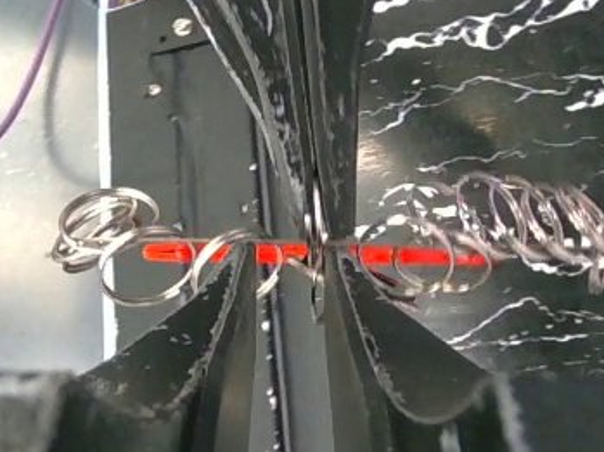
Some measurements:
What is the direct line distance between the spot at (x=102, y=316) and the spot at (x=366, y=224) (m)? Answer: 0.210 metres
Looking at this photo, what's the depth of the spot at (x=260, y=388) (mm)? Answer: 469 millimetres
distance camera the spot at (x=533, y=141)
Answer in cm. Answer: 43.5 centimetres
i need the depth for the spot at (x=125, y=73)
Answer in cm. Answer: 53.7 centimetres
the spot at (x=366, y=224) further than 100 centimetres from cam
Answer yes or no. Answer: No
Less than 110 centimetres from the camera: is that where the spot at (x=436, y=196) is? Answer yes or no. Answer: Yes
